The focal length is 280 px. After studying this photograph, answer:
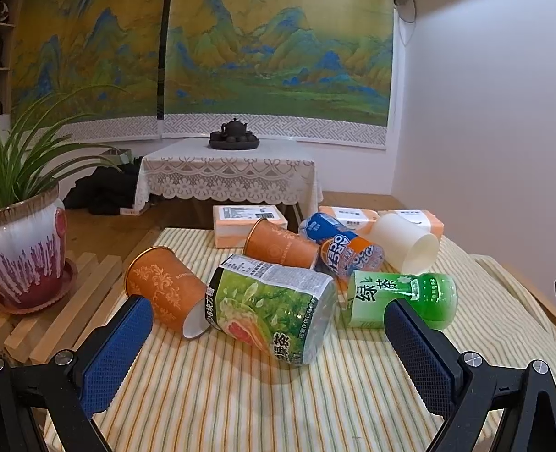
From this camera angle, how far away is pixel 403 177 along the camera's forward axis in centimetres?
175.6

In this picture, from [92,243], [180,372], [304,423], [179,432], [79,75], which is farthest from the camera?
[79,75]

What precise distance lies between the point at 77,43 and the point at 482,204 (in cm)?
265.2

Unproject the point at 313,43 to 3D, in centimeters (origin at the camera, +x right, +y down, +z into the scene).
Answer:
(23.6, -115.0, 151.2)

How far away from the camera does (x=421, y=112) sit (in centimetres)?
147.0

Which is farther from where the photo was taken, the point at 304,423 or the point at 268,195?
the point at 268,195

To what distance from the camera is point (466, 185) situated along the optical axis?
3.696ft

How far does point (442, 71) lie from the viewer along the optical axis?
1.192 meters

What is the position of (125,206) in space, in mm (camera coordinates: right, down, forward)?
(-777, -94, 1293)

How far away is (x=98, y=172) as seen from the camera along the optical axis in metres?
1.322

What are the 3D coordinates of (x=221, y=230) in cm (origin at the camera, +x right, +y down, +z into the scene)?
(-8.8, 0.7, 43.4)

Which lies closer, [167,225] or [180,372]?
[180,372]

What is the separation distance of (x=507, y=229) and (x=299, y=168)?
2.983 feet

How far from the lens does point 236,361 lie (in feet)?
0.806

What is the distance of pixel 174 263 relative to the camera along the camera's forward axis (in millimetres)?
278

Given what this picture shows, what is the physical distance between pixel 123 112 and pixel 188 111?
45.9 cm

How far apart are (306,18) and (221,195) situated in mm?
1299

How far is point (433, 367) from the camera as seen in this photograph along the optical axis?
7.1cm

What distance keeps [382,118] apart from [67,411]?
2.013 meters

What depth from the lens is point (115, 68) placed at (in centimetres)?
144.2

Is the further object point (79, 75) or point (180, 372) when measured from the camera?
point (79, 75)

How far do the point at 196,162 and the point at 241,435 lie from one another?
41.39 inches

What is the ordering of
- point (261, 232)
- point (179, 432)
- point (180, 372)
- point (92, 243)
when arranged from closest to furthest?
1. point (179, 432)
2. point (180, 372)
3. point (261, 232)
4. point (92, 243)
